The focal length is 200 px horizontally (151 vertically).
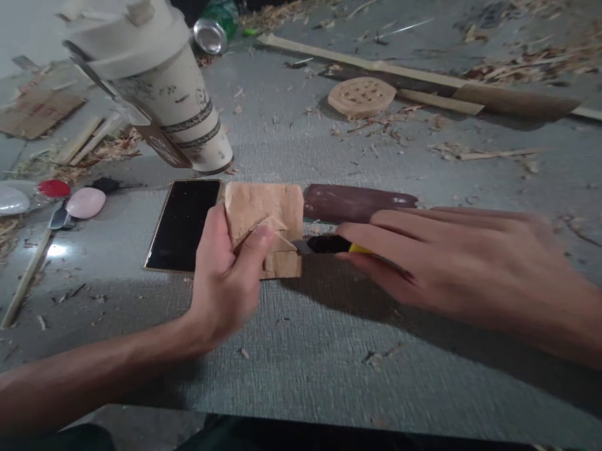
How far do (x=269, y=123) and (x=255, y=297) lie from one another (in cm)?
32.3

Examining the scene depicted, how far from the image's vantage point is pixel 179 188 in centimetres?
24.3

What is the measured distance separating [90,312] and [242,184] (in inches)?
10.96

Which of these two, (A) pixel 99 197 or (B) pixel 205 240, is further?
(A) pixel 99 197

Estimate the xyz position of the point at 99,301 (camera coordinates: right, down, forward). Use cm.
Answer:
(-24.4, 12.5, 19.5)

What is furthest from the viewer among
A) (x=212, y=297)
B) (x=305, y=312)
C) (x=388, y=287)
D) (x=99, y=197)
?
(x=99, y=197)

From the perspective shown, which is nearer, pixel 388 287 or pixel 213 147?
pixel 388 287

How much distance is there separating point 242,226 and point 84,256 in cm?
25.8

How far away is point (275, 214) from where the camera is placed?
0.565ft

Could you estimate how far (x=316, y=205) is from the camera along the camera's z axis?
237 mm

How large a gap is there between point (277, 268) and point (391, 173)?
207mm

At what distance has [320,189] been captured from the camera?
0.830 ft

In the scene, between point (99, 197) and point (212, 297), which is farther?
point (99, 197)

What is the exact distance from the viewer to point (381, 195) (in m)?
0.250

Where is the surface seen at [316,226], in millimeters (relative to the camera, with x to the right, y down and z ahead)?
(16, 2, 238)

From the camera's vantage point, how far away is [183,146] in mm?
192

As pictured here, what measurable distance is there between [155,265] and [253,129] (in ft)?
0.969

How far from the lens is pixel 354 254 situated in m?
0.173

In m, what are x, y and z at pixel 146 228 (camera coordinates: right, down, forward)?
(-0.209, 0.006, 0.231)

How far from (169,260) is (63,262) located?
172 millimetres

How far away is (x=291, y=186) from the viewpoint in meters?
0.174

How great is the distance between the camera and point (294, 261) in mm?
188

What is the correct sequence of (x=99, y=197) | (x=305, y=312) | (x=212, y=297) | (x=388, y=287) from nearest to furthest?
(x=212, y=297) < (x=388, y=287) < (x=305, y=312) < (x=99, y=197)
